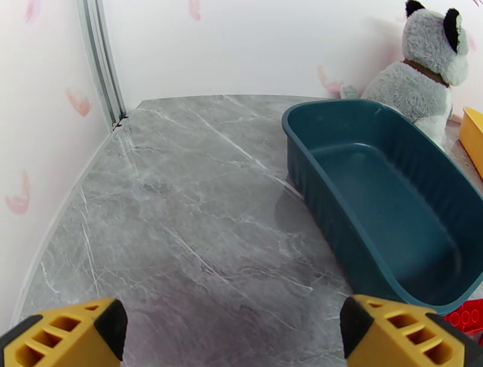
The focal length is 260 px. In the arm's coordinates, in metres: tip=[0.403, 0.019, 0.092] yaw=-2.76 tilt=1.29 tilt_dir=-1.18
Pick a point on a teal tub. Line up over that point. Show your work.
Teal tub: at (386, 230)
Going straight down, the gripper lands at: (243, 349)
Offset right in the image ~ 0.139 m
Offset up in the image ~ 0.090 m
Image right, in the arm's axes = (cos(yaw), sin(yaw)) = (cos(-2.76), sin(-2.76)) = (-0.928, -0.372)
Image up, in the arm's axes = (-sin(yaw), cos(yaw)) = (0.372, -0.928)
Move = offset right * image right + offset up * image up = 0.139 * (-0.928, -0.372) + 0.090 * (0.372, -0.928) = (-0.096, -0.135) m
Target = tip + move = (0.403, 0.019) + (-0.096, -0.135) = (0.307, -0.116) m
Distance to move = sqrt((-0.096)**2 + (-0.135)**2) = 0.166 m
Already lined up (within 0.02 m)? 0.166 >= 0.02, so no
